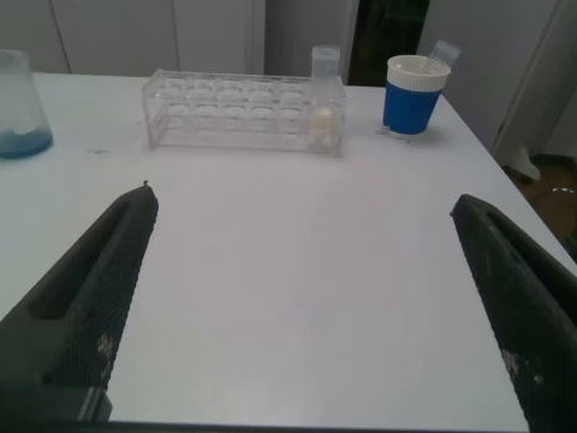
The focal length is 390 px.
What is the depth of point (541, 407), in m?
0.079
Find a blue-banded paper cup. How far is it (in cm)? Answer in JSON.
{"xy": [412, 90], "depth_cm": 47.7}
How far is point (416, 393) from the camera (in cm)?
25.4
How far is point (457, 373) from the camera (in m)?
0.266
